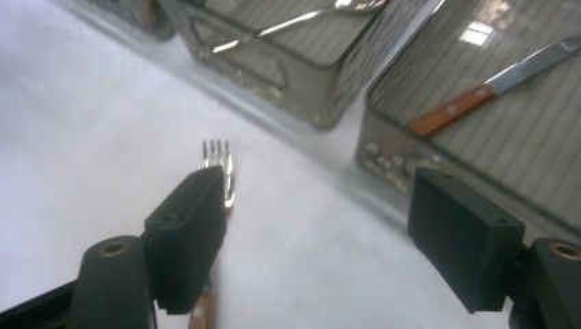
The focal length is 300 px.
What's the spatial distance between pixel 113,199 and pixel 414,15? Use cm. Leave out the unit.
29.1
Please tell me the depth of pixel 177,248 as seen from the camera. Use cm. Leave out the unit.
6.6
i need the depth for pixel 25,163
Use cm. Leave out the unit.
24.7
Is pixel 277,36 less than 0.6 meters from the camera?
Yes.
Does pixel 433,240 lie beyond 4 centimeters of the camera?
Yes.
